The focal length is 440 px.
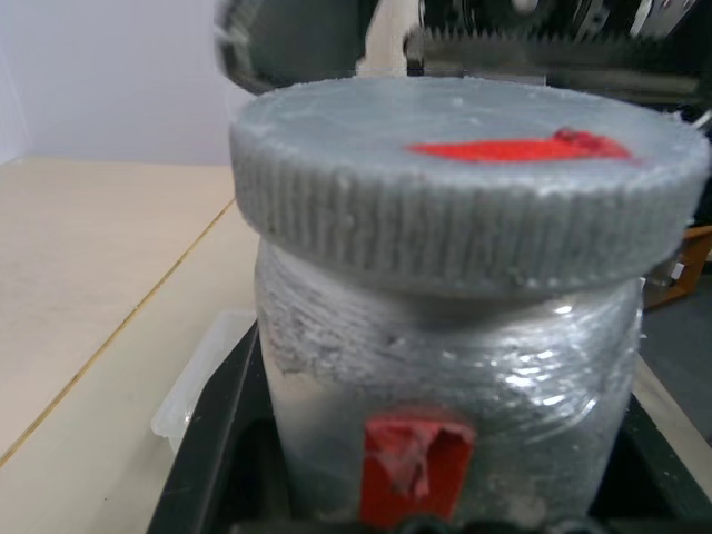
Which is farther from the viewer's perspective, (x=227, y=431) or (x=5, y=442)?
(x=5, y=442)

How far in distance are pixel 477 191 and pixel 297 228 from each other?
21 mm

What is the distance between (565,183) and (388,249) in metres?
0.020

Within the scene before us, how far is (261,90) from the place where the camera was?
0.069 meters

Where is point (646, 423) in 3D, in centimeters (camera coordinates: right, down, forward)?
(4.4, 2.4, 6.6)

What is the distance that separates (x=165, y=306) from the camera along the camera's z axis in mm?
341

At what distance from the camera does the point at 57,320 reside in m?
0.320

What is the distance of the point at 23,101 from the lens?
67.9 cm

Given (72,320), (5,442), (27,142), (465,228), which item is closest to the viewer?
(465,228)

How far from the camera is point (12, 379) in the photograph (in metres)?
0.269

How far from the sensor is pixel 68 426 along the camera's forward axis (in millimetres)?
241

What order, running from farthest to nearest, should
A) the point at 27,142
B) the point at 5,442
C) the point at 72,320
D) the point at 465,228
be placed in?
the point at 27,142, the point at 72,320, the point at 5,442, the point at 465,228

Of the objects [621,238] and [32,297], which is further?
[32,297]

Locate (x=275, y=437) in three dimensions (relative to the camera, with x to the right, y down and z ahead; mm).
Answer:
(-12, 24, 62)

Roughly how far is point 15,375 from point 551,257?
1.090 ft

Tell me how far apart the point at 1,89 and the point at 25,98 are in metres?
0.049

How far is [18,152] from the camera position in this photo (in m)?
0.662

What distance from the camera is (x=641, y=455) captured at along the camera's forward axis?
0.061m

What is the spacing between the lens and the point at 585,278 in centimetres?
5.0

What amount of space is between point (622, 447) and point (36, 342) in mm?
353

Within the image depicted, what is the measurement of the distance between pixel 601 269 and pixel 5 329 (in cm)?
38.3

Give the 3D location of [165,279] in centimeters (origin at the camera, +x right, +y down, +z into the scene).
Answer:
(-16.4, 0.9, 37.6)
